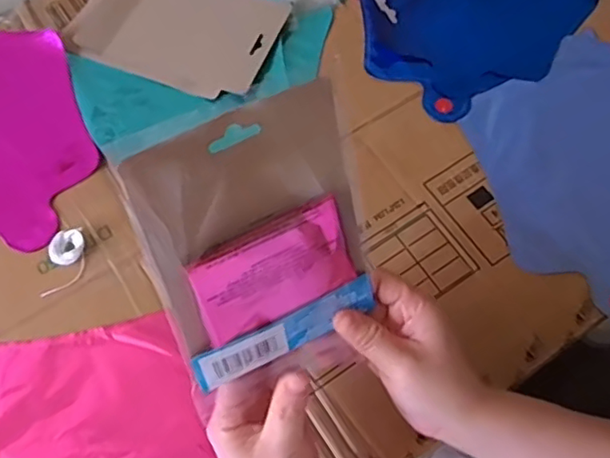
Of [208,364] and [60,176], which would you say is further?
[60,176]

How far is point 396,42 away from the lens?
58.8 cm

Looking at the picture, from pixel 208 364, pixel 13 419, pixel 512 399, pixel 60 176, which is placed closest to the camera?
pixel 208 364

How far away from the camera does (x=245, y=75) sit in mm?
568

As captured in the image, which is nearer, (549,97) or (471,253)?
(471,253)

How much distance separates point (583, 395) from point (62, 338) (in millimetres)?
775

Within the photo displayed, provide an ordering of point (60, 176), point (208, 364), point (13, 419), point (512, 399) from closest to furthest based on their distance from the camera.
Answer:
point (208, 364) → point (512, 399) → point (13, 419) → point (60, 176)

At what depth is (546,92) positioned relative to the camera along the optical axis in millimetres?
560

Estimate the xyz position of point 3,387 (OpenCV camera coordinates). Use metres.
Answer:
(-0.224, 0.117, 0.463)

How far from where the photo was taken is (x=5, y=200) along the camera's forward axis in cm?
53.4

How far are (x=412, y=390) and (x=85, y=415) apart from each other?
0.246 meters

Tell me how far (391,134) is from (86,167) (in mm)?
270

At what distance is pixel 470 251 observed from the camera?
498 millimetres

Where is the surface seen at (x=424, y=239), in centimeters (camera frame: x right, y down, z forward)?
(10.0, 0.9, 50.3)

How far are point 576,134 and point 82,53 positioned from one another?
473mm

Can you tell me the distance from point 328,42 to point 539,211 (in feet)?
0.837

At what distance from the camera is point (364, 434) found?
1.463ft

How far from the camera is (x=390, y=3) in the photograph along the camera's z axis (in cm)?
61.4

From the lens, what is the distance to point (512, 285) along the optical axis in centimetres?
48.7

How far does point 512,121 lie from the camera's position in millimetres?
548

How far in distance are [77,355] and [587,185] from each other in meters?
0.444

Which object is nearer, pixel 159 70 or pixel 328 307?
pixel 328 307

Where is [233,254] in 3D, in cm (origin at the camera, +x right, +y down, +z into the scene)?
(-3.6, 1.3, 31.0)
